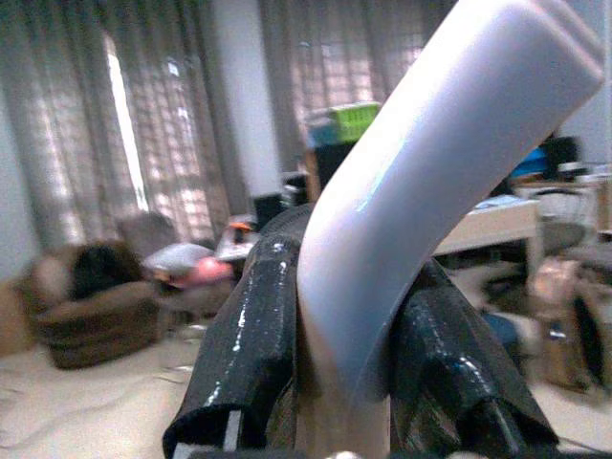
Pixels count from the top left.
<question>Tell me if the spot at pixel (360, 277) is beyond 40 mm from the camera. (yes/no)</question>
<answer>Yes.</answer>
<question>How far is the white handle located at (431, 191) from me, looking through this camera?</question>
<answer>62 mm.</answer>
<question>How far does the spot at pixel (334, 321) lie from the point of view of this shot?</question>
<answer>67 mm.</answer>
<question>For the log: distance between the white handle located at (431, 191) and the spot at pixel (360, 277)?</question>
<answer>18 mm.</answer>
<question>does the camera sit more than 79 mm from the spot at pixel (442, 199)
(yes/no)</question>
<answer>No.</answer>
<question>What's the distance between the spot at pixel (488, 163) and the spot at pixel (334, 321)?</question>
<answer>36 mm.</answer>
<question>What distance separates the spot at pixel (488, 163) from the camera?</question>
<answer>62 mm.</answer>
